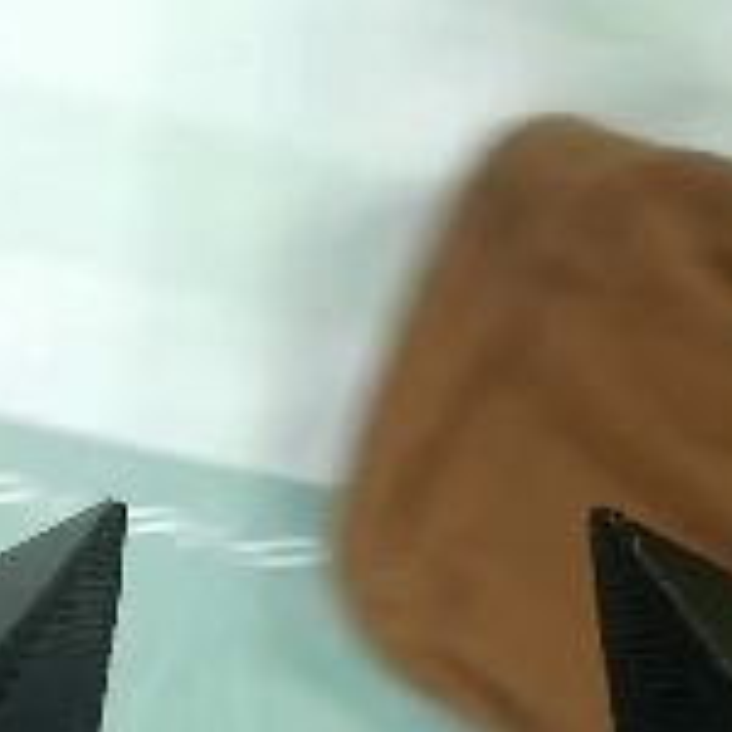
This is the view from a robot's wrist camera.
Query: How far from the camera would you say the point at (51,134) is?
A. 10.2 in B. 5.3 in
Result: A
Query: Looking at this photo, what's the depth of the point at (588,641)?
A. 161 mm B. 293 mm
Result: B
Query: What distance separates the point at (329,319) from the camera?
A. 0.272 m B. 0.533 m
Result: A
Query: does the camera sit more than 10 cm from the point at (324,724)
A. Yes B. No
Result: A
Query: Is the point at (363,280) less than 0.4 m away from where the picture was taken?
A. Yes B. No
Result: A
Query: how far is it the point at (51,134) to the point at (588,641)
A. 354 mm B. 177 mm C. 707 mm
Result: B
